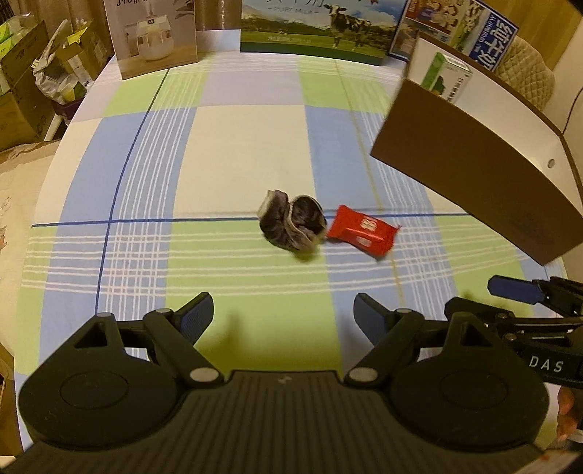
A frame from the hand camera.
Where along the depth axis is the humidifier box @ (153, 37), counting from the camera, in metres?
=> around 0.299 m
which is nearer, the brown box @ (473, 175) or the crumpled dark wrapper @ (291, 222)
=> the crumpled dark wrapper
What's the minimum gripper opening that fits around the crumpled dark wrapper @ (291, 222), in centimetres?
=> around 6.3 cm
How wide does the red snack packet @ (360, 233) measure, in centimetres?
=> around 3.3 cm
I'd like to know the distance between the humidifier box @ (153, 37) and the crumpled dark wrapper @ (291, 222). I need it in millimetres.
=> around 367 mm
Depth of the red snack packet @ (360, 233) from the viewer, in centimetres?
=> around 24.2 cm
